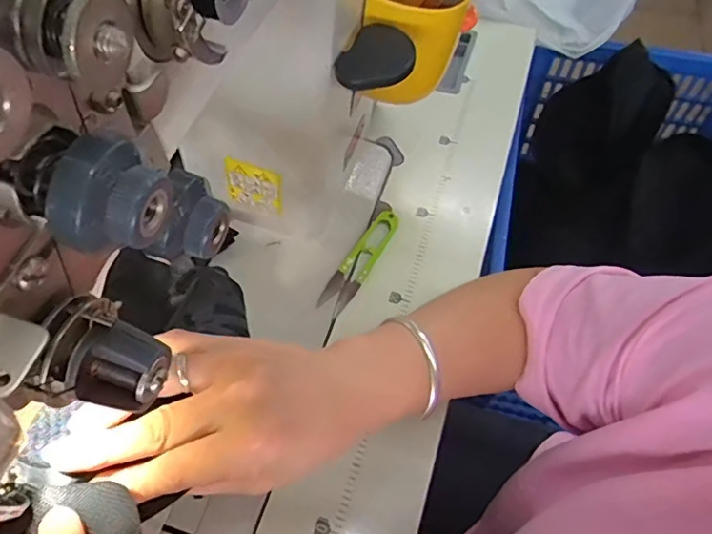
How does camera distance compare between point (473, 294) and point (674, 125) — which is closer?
point (473, 294)

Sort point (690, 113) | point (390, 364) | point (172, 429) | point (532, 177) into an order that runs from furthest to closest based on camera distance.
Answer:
point (532, 177) > point (690, 113) > point (390, 364) > point (172, 429)

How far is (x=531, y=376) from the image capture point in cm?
36.1

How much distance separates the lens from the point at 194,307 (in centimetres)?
30.7

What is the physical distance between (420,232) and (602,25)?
1.550 ft

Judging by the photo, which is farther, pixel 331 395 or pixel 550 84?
pixel 550 84

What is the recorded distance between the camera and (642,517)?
25.0 centimetres

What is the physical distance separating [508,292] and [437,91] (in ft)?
1.062

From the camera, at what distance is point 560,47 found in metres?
0.686

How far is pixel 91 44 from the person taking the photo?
88mm

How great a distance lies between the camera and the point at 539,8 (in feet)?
2.211

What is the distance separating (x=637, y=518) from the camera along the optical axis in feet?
0.828

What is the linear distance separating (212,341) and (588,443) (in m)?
0.222

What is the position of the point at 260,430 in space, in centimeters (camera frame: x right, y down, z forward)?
(-3.9, 6.7, 22.0)

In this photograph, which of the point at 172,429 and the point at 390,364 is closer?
the point at 172,429

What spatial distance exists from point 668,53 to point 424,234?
1.976 ft

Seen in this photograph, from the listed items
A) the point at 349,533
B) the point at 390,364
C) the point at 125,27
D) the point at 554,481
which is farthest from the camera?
the point at 349,533

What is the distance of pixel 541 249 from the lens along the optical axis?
3.435 feet

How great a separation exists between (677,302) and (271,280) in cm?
32.3

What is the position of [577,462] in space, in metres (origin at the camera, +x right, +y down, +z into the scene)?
(0.134, 0.119, 0.328)

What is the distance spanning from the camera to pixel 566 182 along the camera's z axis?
1023 mm

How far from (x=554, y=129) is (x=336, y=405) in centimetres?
84.2

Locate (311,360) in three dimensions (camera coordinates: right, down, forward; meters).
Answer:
(-0.022, 0.046, 0.263)
